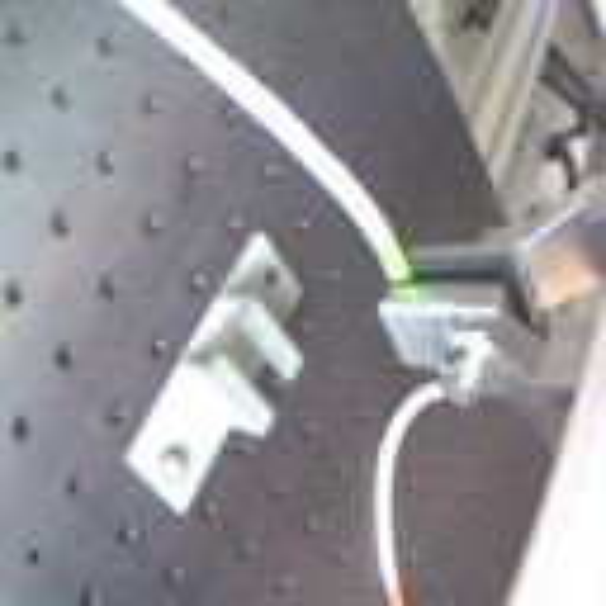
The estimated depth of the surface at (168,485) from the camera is 7 in.
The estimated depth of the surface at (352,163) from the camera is 10 in.
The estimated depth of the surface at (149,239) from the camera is 7 in.
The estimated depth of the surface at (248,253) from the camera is 8 in.
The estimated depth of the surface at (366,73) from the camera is 10 in.
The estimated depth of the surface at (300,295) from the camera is 9 in.
